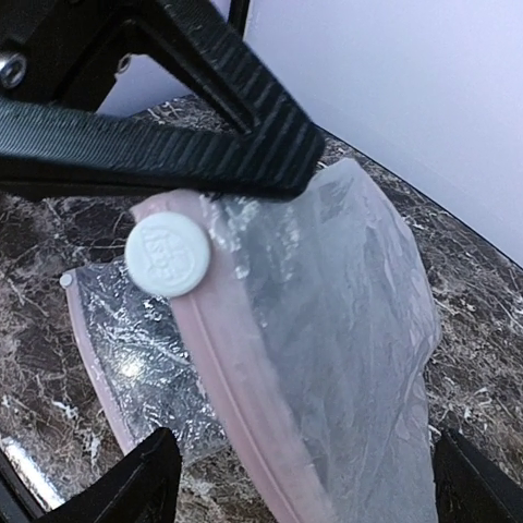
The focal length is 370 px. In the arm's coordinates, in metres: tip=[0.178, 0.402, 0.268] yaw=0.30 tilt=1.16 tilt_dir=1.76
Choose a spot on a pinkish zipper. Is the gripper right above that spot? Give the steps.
Pinkish zipper: pixel (219, 376)
Going straight down, the gripper lands at: (239, 501)
Offset right in the image ≈ -0.026 m
Offset up in the image ≈ 0.007 m
Image right, in the arm's axes = (cos(yaw), sin(yaw)) = (cos(0.30), sin(0.30)) = (0.955, 0.296)
Image up, in the arm's axes = (-sin(yaw), cos(yaw)) = (-0.296, 0.955)
Move = offset right × image right + offset up × image up = -0.026 × (0.955, 0.296) + 0.007 × (-0.296, 0.955) = (-0.027, -0.001) m
Target = tip + move = (0.178, 0.402) + (-0.027, -0.001) = (0.151, 0.401) m
Distance to move = √((-0.027)² + (-0.001)²) = 0.027 m
Lined up (within 0.02 m)? 0.027 ≥ 0.02, so no
